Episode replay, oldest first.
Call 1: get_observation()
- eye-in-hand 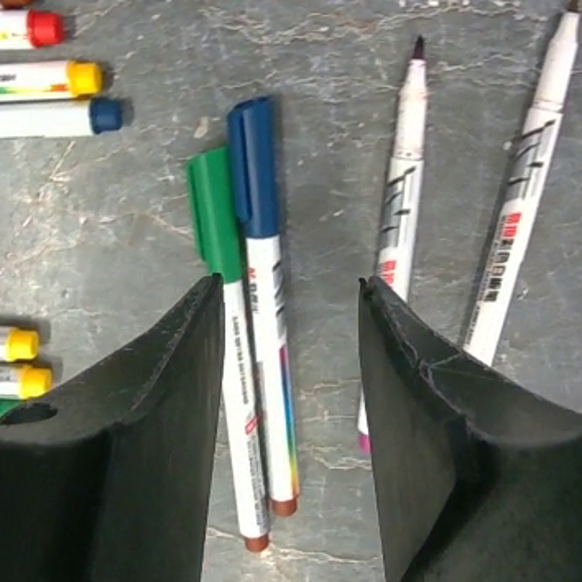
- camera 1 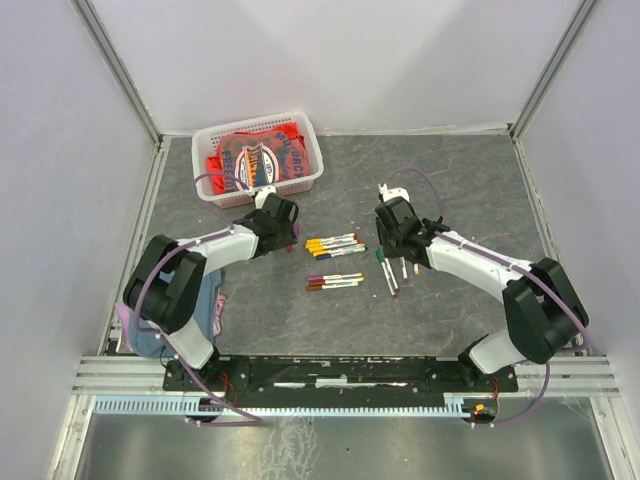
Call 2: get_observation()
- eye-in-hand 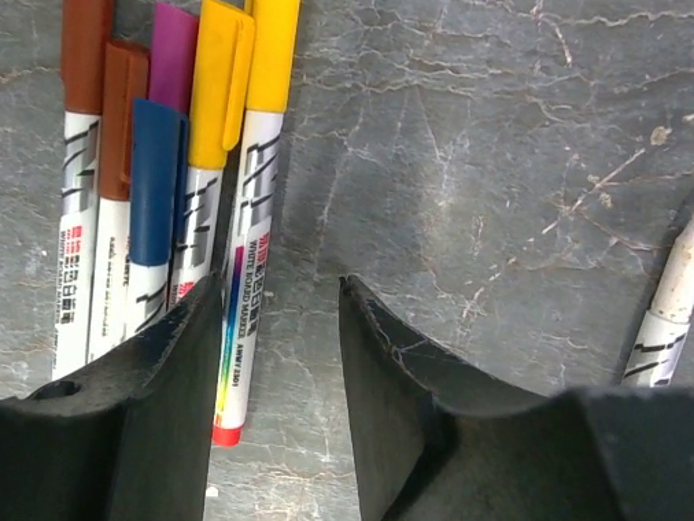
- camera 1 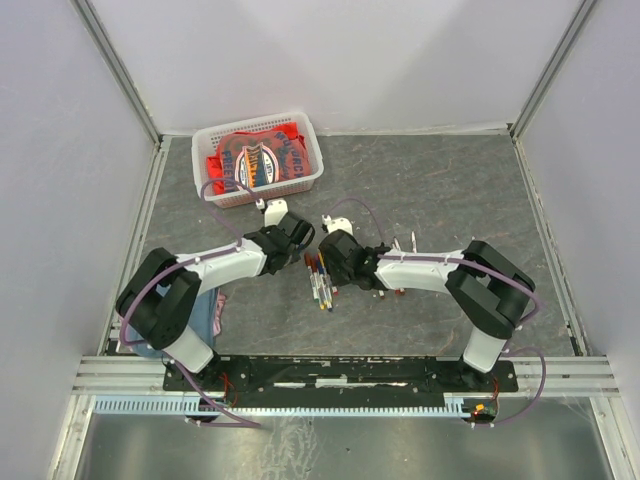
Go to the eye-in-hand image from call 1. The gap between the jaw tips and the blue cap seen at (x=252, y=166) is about 5.3cm.
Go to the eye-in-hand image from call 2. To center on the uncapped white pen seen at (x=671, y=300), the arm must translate right.
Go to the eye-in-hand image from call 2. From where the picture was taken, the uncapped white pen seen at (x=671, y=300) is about 13.6cm away.
